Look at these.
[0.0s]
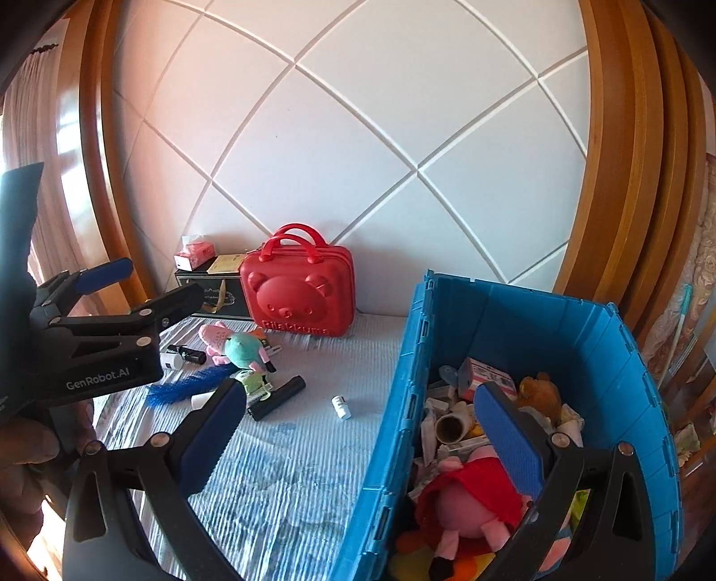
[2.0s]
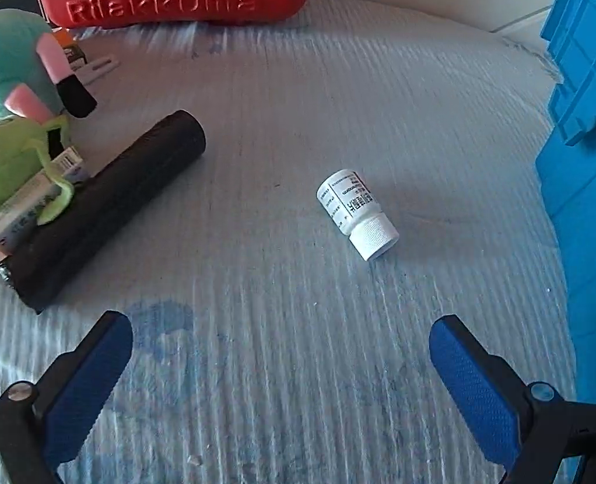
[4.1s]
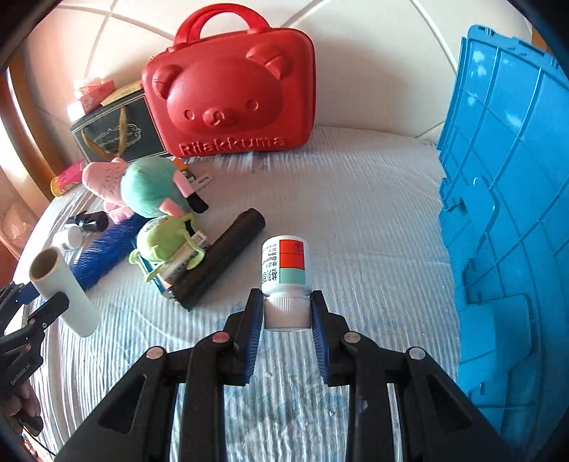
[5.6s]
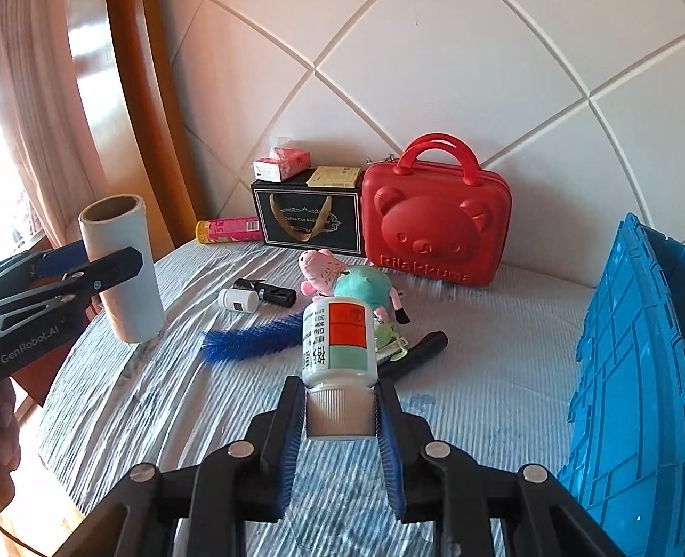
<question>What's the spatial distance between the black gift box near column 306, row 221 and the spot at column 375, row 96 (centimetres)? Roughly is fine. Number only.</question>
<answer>34</answer>
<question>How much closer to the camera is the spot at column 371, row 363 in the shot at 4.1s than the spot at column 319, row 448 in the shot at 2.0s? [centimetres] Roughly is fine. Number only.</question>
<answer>10</answer>
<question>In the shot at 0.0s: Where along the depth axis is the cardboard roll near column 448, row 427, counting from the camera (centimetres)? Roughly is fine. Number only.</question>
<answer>36</answer>
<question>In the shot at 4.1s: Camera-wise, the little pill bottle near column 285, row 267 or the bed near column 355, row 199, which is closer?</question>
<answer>little pill bottle</answer>
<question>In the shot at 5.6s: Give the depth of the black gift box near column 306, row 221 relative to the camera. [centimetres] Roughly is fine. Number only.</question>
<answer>78</answer>
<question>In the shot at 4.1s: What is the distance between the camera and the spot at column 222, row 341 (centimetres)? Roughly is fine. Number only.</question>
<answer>7</answer>
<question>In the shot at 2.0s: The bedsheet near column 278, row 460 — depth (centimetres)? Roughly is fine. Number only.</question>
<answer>15</answer>
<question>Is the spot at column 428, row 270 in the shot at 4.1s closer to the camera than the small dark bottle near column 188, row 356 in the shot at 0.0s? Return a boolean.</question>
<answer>True</answer>
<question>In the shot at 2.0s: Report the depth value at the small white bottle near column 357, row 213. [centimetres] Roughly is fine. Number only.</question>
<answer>20</answer>
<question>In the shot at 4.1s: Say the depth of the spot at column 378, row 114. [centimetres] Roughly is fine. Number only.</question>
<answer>43</answer>
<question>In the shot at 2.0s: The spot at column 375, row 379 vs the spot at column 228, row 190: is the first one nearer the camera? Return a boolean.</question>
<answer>True</answer>
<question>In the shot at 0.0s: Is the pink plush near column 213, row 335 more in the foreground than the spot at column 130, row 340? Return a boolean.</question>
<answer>False</answer>
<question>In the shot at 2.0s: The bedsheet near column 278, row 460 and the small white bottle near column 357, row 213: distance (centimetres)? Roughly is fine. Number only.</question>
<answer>14</answer>
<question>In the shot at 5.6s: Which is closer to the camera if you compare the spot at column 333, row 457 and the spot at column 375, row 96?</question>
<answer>spot at column 333, row 457</answer>
